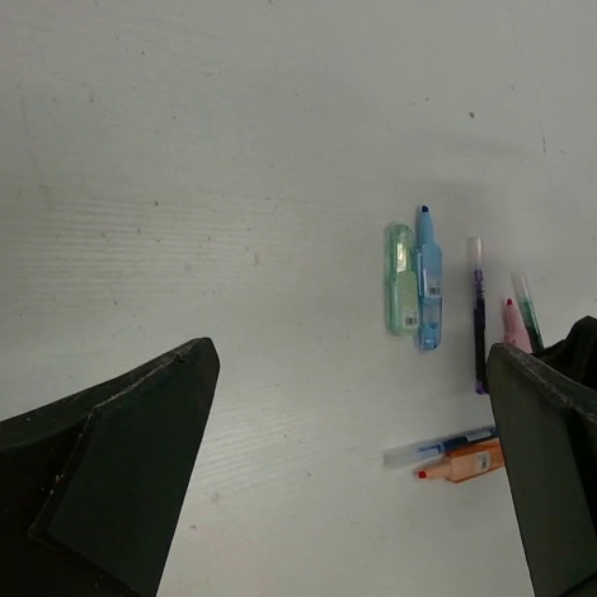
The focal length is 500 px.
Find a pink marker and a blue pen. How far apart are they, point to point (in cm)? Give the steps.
Pink marker: pixel (517, 330), depth ≈ 46.9 cm
Blue pen: pixel (429, 254), depth ≈ 40.1 cm
Offset in the image plane ≈ 11.3 cm
Depth offset = 46.9 − 40.1 = 6.8 cm
Distance = √(offset in the image plane² + depth offset²) = √(11.3² + 6.8²) = 13.2 cm
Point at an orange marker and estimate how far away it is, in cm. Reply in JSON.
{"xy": [462, 464], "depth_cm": 41.9}
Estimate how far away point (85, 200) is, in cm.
26.7
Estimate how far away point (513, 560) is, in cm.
47.6
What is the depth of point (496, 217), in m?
0.47
